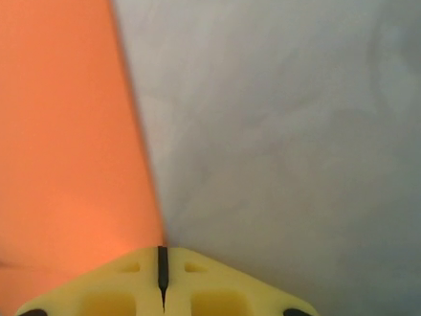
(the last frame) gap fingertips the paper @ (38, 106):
0.058 m
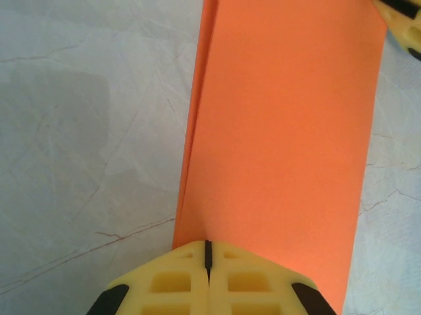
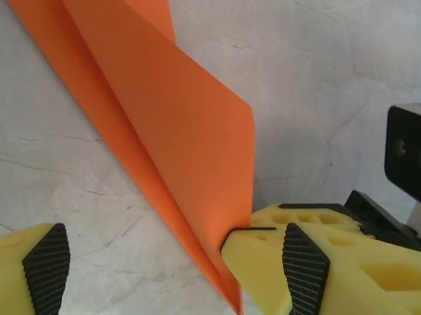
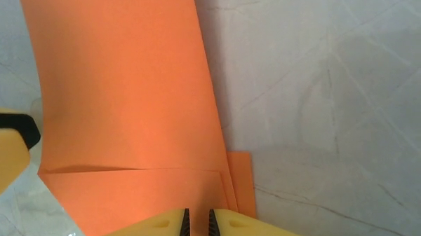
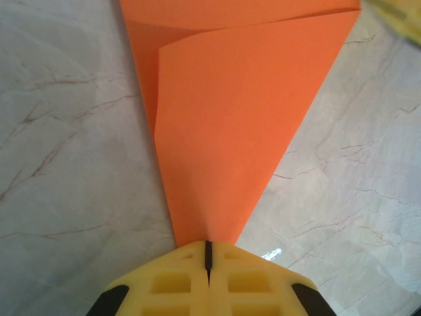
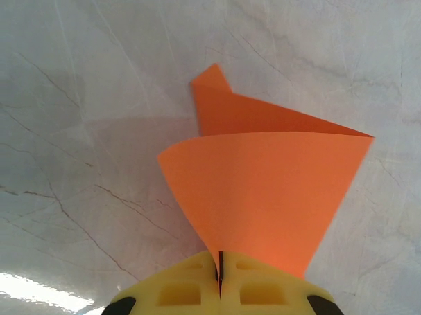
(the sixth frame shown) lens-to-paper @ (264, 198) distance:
0.150 m
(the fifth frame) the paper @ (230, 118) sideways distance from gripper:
right by 0.007 m
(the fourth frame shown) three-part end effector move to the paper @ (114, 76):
left by 0.033 m, up by 0.040 m and forward by 0.037 m
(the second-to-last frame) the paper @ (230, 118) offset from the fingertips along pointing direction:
0.012 m
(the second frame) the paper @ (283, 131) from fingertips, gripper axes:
right by 0.029 m, up by 0.037 m and forward by 0.028 m
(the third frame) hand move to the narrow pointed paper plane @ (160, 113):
left by 0.006 m, up by 0.002 m and forward by 0.067 m
